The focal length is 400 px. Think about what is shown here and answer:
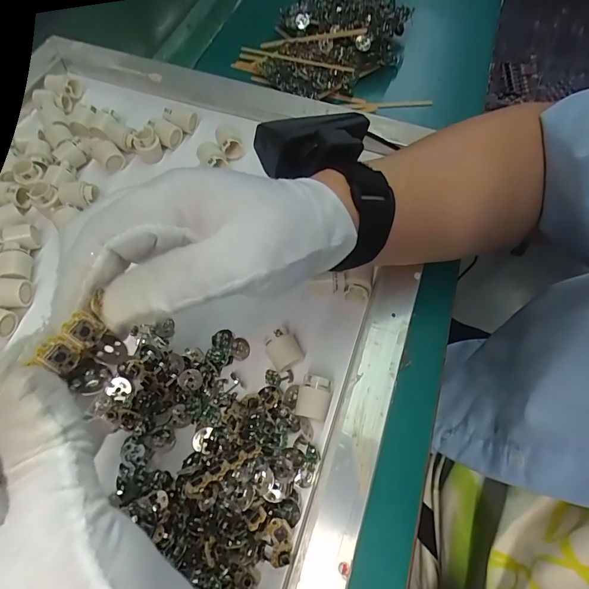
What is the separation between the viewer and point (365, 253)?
231mm

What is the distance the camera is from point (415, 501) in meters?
0.33

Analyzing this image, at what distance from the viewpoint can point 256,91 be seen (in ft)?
1.22

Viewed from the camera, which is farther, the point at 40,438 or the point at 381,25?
the point at 381,25

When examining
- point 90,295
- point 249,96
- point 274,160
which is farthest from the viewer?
point 249,96

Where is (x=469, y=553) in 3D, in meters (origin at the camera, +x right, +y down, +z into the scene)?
(0.113, 0.168, 0.256)

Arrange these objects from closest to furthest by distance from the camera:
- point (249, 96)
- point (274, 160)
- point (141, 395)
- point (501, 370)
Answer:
point (274, 160), point (141, 395), point (501, 370), point (249, 96)

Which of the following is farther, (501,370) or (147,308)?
(501,370)

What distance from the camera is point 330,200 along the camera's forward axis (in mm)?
195

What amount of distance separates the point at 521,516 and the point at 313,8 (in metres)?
0.48

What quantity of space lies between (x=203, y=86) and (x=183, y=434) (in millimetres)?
312

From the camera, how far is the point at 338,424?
0.788 ft

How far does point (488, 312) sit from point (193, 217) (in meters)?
1.20

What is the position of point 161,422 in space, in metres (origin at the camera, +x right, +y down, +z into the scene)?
(-0.085, 0.082, 0.253)

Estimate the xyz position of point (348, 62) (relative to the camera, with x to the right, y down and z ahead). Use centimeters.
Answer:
(5.4, -23.2, 39.6)

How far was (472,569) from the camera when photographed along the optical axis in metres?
0.25

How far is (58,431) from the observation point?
0.12 m

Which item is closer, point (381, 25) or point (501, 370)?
point (501, 370)

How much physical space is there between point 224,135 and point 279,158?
0.15 metres

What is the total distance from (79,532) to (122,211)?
105 mm

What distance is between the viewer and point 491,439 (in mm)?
257

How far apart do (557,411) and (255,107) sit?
33.3cm

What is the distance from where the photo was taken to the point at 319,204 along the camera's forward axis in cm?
19.1
